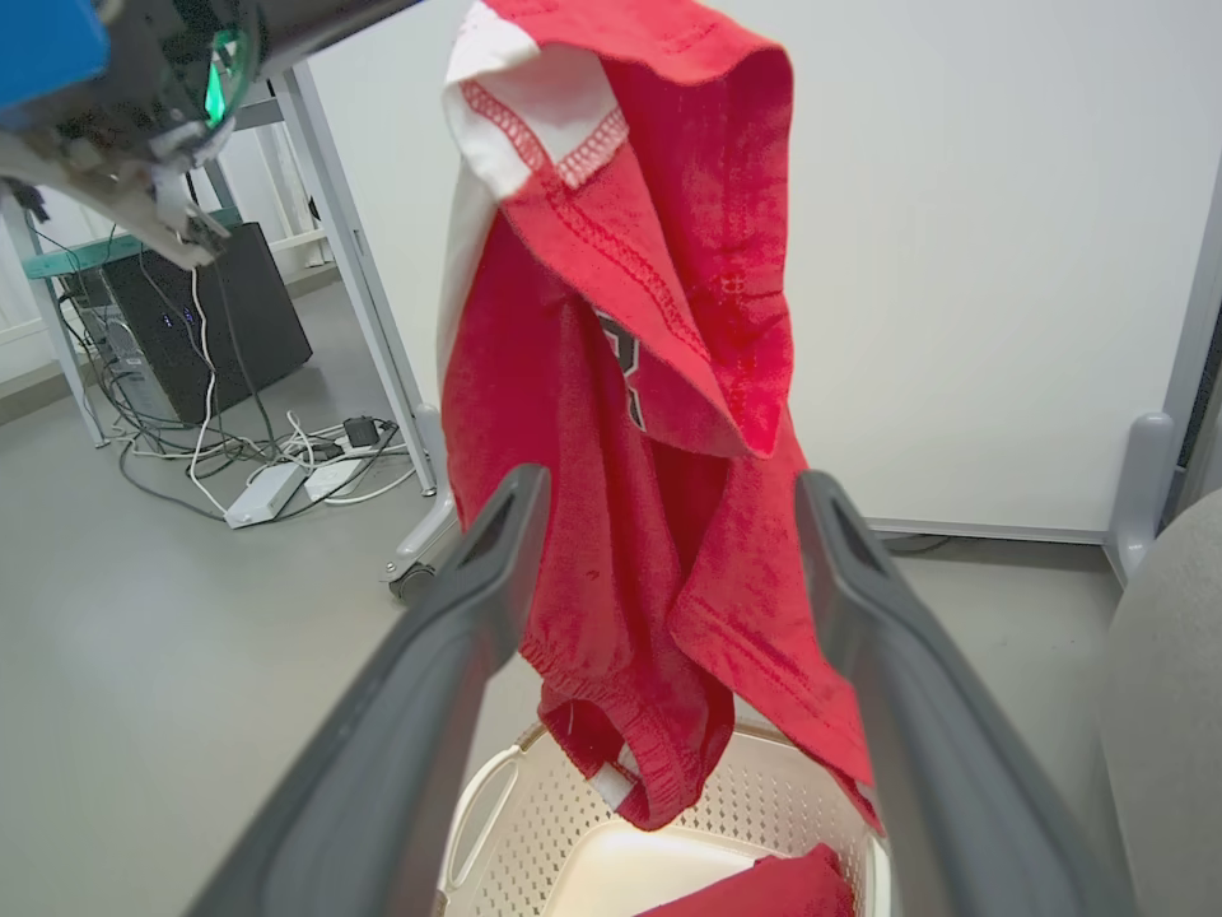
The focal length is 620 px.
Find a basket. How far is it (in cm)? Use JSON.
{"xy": [554, 857], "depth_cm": 54.6}
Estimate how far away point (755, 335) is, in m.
0.159
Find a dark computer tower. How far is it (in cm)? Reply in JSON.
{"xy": [135, 297], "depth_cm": 144.1}
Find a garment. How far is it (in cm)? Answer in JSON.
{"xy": [621, 106], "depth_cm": 13.1}
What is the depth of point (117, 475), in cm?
144.9
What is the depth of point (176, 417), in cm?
157.7
